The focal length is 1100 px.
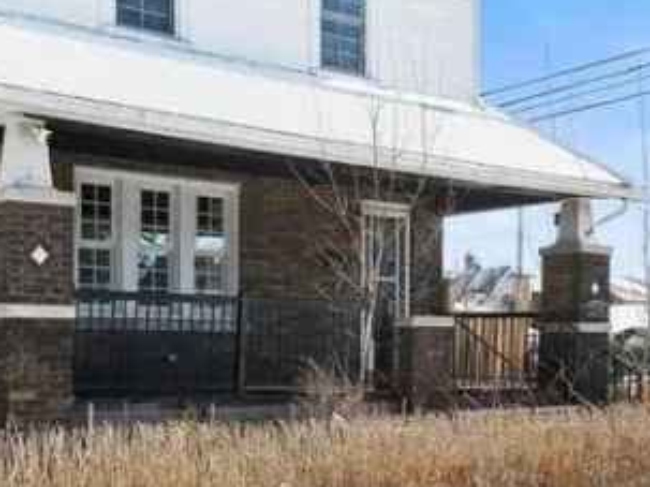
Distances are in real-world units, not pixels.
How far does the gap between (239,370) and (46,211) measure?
133 inches

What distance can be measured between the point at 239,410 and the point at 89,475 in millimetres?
6936

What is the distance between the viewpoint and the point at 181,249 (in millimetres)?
13826

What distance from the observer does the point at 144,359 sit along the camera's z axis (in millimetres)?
12152

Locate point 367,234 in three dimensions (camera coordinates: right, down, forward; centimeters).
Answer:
(54, -12, 1456)

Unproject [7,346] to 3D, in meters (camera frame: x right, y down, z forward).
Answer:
(-2.72, 0.88, 9.27)

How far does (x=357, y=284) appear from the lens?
14.2m

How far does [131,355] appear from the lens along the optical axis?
39.6 ft

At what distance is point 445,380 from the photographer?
12.9 metres

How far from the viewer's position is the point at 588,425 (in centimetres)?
670

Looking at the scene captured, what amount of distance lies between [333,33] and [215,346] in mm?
5287

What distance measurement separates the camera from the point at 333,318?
13.7 meters

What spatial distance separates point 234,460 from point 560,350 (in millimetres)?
10844

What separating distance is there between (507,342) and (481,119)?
333cm

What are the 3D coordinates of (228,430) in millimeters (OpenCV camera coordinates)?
(-517, 976, 5853)

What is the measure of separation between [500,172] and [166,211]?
4.17 m

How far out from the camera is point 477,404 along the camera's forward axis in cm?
1333

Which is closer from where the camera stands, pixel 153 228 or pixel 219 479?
pixel 219 479

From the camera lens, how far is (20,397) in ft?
30.5
